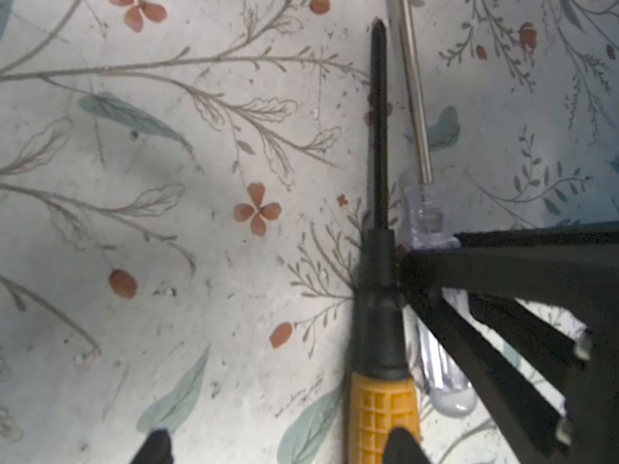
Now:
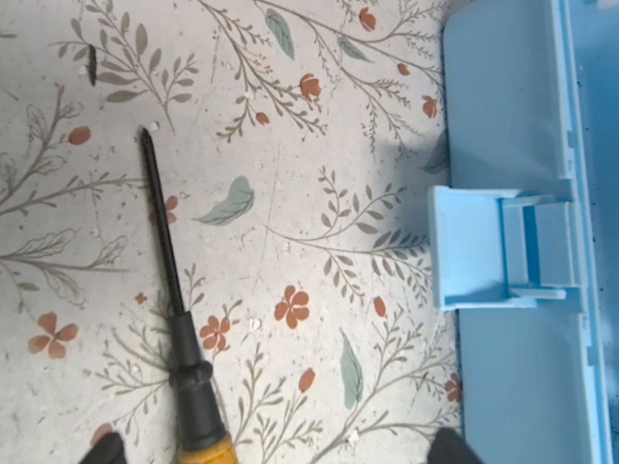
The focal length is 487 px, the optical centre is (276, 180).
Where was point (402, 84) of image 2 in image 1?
[607, 67]
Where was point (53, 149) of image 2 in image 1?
[294, 9]
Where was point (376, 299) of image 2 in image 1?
hidden
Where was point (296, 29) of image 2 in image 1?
out of view
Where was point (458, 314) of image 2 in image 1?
hidden
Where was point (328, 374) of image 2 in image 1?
hidden
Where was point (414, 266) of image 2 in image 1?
hidden
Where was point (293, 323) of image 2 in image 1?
hidden
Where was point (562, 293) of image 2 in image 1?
out of view
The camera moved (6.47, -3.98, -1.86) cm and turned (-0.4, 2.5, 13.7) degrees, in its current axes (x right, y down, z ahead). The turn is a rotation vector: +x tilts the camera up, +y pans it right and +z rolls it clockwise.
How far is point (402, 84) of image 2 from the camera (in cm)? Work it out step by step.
In image 1: (607, 67)
Lens distortion: small, but non-square pixels can throw off triangulation
Estimated depth ≈ 25.7 cm
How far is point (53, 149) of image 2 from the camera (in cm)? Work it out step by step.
In image 1: (294, 9)
Lens distortion: small, but non-square pixels can throw off triangulation
Estimated depth ≈ 16.9 cm
